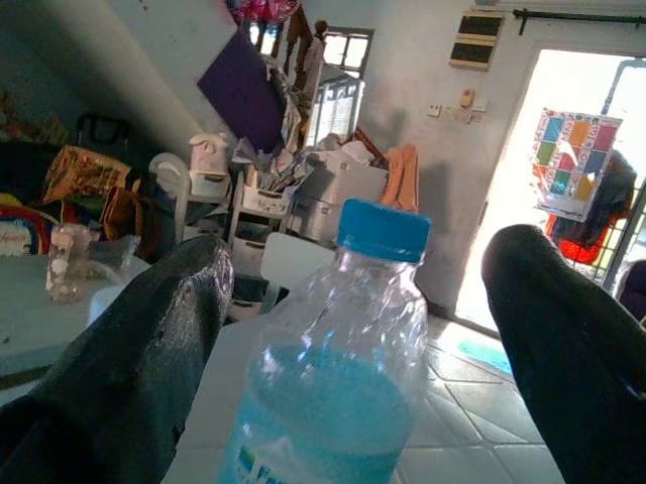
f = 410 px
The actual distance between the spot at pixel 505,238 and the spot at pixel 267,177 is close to 154.7cm.
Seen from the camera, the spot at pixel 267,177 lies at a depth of 160.4cm.
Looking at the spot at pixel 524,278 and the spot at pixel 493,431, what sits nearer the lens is the spot at pixel 524,278.
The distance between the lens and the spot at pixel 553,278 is 7.5cm.
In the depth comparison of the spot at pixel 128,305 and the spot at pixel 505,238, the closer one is the spot at pixel 128,305.
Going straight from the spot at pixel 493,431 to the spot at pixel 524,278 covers 40.0cm.
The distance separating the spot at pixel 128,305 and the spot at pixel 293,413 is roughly 6.5cm.
